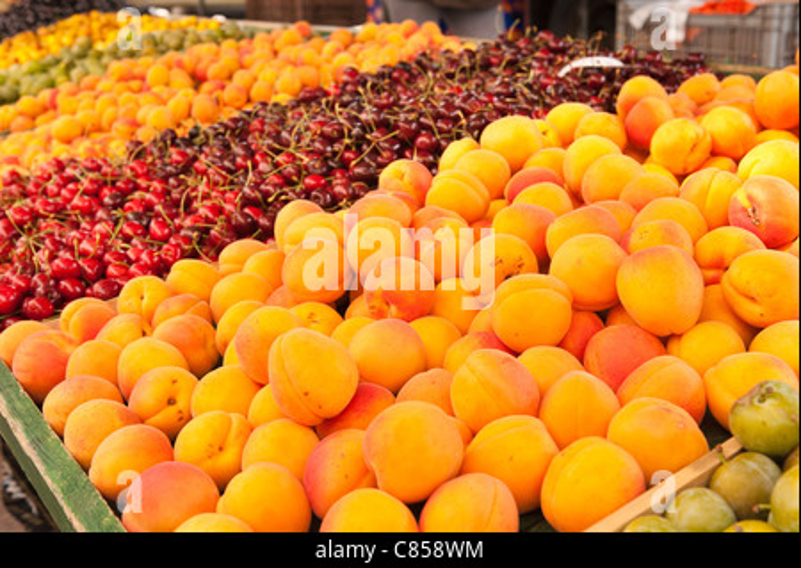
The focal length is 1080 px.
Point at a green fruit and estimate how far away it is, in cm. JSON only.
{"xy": [746, 483], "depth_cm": 51.6}
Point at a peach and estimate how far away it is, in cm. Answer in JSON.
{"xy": [590, 483], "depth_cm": 53.6}
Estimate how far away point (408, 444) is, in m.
0.55
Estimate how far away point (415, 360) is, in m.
0.67
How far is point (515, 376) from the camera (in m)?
0.60
